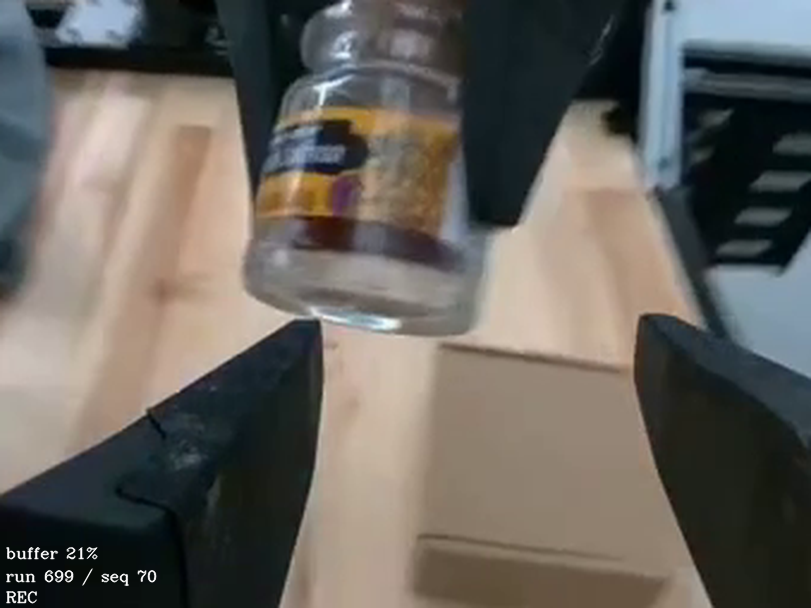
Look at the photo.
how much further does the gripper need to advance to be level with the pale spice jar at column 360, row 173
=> 21 mm
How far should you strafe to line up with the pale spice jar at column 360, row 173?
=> left 19 mm
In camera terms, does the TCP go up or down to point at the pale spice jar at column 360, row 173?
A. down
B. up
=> B
